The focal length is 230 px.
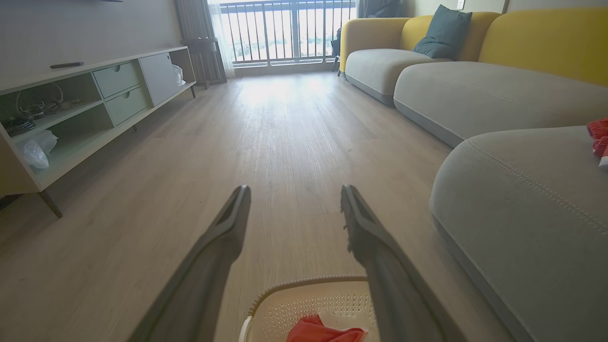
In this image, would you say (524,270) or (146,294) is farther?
(146,294)

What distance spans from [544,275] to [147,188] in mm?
1328

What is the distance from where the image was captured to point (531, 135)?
50.0cm

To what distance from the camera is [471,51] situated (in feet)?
5.122

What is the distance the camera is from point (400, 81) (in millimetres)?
1578

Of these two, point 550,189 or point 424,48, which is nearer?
point 550,189

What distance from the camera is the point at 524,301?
0.390 metres

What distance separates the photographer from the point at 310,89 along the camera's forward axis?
253.7cm

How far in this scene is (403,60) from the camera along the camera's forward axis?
66.37 inches

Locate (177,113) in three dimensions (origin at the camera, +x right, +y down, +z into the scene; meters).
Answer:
(-1.097, -0.450, 2.049)

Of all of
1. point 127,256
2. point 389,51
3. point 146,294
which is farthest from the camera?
point 389,51

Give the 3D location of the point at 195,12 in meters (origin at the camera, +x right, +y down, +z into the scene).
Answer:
(-1.335, -1.901, 2.863)

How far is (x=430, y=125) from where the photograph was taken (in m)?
1.314

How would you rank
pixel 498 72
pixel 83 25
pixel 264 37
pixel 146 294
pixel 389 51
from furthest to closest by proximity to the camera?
pixel 264 37
pixel 389 51
pixel 83 25
pixel 498 72
pixel 146 294

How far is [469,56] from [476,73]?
2.013 ft

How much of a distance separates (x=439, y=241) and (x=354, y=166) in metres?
0.498

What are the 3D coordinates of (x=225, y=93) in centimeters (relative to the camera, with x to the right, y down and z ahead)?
(-84.3, -77.4, 256.0)

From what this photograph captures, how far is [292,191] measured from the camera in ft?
3.223

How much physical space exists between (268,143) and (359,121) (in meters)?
0.668

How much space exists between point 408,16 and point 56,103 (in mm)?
3402

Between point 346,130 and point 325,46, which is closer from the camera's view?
point 346,130

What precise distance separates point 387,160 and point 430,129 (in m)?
0.394

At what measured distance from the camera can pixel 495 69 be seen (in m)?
1.161
